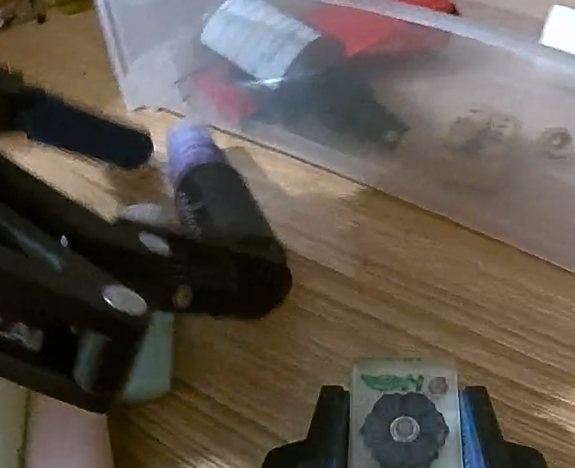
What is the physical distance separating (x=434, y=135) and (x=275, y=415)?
0.10 m

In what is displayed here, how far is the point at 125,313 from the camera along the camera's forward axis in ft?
0.27

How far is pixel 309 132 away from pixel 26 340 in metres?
0.14

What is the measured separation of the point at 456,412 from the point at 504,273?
0.225ft

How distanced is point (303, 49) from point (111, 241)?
10.1cm

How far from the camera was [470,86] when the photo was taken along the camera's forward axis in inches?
5.39

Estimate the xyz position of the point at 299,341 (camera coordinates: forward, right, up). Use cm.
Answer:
(15.4, 0.3, -3.1)

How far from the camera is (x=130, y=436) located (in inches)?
5.45

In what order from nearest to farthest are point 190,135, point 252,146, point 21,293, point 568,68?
point 21,293
point 568,68
point 190,135
point 252,146

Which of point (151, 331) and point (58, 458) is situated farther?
point (151, 331)

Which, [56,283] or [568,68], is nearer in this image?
[56,283]

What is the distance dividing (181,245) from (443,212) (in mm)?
101

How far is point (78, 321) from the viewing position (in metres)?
0.08

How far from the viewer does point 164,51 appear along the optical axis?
8.62 inches

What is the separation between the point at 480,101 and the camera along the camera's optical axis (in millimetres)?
139

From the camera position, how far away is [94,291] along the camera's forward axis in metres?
0.08

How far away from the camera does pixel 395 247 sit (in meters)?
0.18

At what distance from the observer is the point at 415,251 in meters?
0.17

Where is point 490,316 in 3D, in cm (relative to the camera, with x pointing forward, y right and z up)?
(15.1, 6.1, -2.5)

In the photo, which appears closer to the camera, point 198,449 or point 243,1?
point 198,449

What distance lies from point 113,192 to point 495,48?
0.16m

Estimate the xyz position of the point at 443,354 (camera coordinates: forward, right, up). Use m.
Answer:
(0.144, 0.044, -0.034)

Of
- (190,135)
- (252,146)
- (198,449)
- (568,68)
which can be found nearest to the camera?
(568,68)
